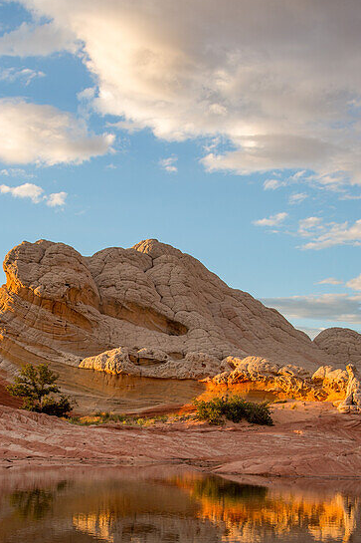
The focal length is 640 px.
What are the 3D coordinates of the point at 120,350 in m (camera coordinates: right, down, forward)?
(-4.42, 5.90, 47.18)

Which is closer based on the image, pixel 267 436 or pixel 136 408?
pixel 267 436

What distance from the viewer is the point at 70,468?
25197 mm

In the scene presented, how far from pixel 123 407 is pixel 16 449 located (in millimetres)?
17755

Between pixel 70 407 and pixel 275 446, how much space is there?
52.3ft

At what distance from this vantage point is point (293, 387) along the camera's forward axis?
137 feet

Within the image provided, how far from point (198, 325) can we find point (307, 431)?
28764mm

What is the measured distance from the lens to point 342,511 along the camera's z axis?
15256mm

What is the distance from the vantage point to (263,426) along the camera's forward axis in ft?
117

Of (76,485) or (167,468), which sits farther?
(167,468)

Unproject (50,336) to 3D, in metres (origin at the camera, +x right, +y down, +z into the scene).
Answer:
(-10.63, 5.34, 51.78)

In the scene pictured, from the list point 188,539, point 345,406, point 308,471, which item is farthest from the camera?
point 345,406

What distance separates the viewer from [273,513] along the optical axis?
1431 cm

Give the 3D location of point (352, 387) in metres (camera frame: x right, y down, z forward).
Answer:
(10.51, 7.13, 39.26)

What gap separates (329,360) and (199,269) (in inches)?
695

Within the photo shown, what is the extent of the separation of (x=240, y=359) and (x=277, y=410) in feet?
29.4

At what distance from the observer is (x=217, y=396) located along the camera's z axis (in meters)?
43.3

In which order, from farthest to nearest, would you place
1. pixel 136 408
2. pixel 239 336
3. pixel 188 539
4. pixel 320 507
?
1. pixel 239 336
2. pixel 136 408
3. pixel 320 507
4. pixel 188 539

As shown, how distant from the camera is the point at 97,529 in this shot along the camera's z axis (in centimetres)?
1161

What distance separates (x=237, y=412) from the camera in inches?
1452

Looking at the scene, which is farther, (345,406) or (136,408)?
(136,408)

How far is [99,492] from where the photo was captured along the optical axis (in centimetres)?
1763

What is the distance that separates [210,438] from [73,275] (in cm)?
2723
